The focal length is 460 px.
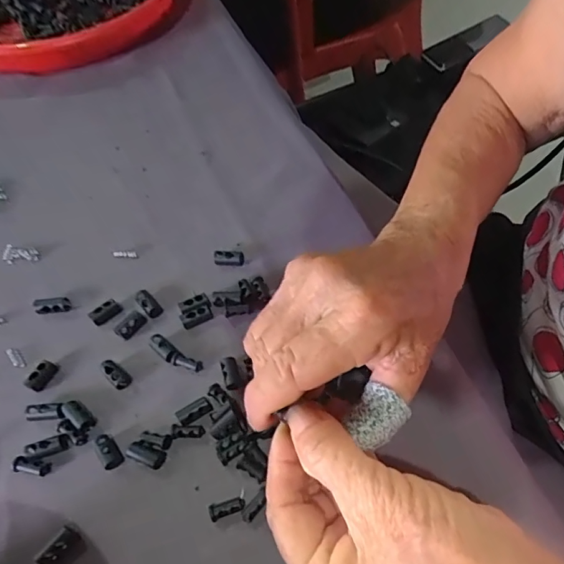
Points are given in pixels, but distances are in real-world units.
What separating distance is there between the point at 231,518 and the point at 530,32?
319mm

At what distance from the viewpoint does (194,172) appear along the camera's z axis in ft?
1.261

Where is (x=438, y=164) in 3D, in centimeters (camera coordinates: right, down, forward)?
(9.7, -7.0, 28.4)

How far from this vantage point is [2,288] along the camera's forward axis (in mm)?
336

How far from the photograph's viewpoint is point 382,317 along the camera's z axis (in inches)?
6.94

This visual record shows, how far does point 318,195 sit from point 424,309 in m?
0.175

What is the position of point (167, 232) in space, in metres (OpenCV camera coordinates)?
(-0.074, -0.030, 0.347)

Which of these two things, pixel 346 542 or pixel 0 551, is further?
pixel 0 551

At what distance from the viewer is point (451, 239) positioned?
9.06 inches

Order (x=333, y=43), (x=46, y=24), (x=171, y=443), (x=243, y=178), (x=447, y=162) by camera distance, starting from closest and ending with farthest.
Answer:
1. (x=171, y=443)
2. (x=447, y=162)
3. (x=243, y=178)
4. (x=46, y=24)
5. (x=333, y=43)

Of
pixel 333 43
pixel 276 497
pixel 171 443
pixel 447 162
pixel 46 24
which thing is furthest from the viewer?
pixel 333 43

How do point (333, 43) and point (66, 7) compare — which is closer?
point (66, 7)

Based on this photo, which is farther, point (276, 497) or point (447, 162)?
point (447, 162)

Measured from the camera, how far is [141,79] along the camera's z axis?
46.4 centimetres

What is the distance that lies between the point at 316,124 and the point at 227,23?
12.9 cm

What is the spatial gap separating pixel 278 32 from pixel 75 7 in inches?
11.29

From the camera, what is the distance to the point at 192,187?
1.223ft

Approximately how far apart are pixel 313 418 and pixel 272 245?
16.7cm

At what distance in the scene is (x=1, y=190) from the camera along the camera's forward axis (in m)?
0.394

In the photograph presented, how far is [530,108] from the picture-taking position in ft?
0.964

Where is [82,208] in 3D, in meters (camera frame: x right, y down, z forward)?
(-0.136, -0.047, 0.373)

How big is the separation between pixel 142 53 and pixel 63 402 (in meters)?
0.339

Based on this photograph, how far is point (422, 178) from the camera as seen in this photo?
0.282 metres
